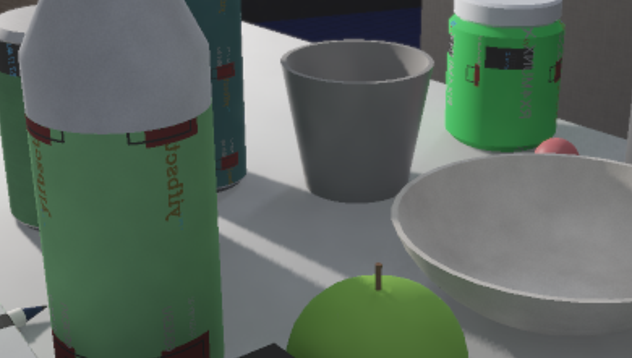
(1) Taking 140 centimetres as the threshold, is the cup at <357, 119> beyond it from the camera?
Solution: no
(2) Distance from camera: which is greater, the point at <452, 68> or the point at <367, 156>?
Solution: the point at <452, 68>
(3) I need the actual distance from the cup at <357, 119> to the bowl at <566, 240>, not the on-screen one.
Solution: 13.1 centimetres
(4) Which one is farther, camera-wise: the bowl at <566, 240> or the point at <206, 54>?
Solution: the bowl at <566, 240>
(5) what depth is the point at <350, 256> at
Solution: 53.9 centimetres
